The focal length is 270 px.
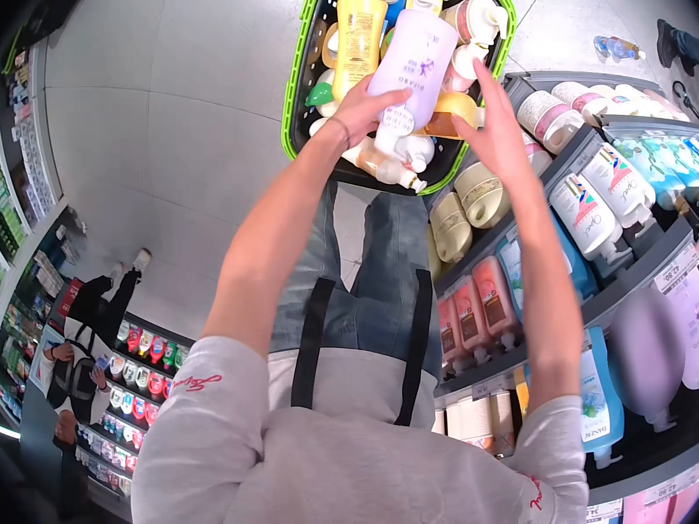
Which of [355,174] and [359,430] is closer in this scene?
[359,430]

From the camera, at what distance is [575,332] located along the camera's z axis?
22.1 cm

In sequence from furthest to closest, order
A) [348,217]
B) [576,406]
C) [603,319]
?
[348,217] → [603,319] → [576,406]

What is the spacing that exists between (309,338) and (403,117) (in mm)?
360

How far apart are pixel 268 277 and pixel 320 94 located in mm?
409

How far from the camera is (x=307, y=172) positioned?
300 millimetres

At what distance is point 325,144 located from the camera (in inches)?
12.38

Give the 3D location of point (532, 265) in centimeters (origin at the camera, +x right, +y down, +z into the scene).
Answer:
(21.0, 0.4, 25.8)

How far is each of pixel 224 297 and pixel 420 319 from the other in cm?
34.1

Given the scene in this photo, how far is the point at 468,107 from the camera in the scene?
0.36 meters

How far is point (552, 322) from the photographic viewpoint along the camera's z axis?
236mm

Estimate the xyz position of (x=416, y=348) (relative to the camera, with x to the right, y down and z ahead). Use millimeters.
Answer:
(110, 144, 424)

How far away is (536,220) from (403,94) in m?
0.24

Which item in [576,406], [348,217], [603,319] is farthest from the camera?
[348,217]

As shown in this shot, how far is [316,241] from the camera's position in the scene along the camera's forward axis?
19.90 inches

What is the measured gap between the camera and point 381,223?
2.253 feet

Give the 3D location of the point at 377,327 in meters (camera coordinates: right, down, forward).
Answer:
(0.048, 0.113, 0.455)

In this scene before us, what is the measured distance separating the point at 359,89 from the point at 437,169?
0.867 ft

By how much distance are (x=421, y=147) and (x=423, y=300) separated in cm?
30.6

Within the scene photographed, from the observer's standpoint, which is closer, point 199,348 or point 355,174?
point 199,348

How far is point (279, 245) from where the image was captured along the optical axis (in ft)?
0.90

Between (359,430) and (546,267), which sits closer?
(359,430)

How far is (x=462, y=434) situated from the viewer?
1.921 ft
